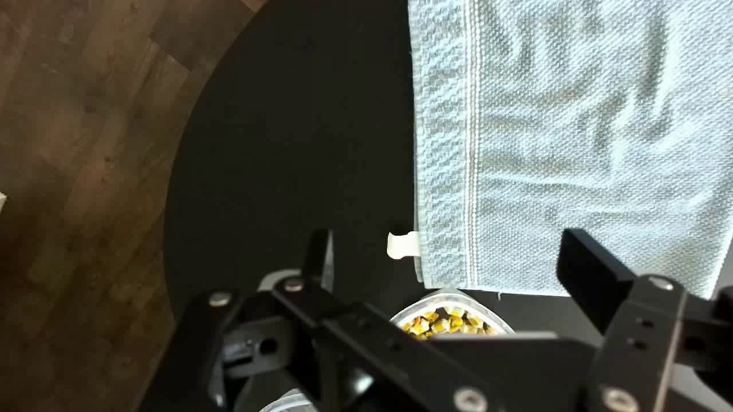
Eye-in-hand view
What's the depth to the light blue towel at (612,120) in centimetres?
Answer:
41.9
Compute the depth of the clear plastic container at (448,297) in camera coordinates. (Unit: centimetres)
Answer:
49.4
